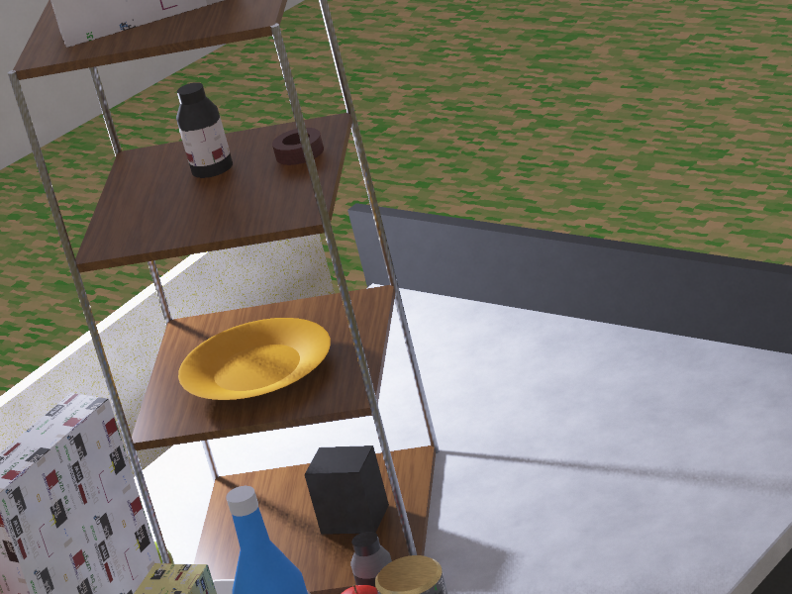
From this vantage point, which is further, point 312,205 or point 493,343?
point 493,343

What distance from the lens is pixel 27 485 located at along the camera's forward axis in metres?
2.703

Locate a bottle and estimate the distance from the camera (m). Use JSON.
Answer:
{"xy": [202, 133], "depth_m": 2.824}

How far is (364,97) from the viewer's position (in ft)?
20.428

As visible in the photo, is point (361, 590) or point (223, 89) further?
point (223, 89)

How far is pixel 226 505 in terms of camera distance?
10.231 feet

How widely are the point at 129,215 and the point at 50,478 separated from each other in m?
0.307

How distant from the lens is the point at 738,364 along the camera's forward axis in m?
3.165

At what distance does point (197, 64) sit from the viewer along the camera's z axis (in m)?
6.665

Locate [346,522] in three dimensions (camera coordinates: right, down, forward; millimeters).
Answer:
(-59, 267, 2992)

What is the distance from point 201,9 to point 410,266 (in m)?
0.920

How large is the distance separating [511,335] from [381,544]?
49.3cm

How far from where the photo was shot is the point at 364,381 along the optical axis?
276.4 cm

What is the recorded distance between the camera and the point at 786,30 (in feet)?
19.760

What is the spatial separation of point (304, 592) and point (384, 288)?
525mm

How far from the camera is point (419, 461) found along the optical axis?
122.38 inches

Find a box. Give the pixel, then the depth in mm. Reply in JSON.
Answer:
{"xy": [346, 489], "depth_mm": 2966}

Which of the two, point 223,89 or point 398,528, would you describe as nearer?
point 398,528

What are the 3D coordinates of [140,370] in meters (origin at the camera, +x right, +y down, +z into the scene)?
(-0.342, 0.099, 3.374)
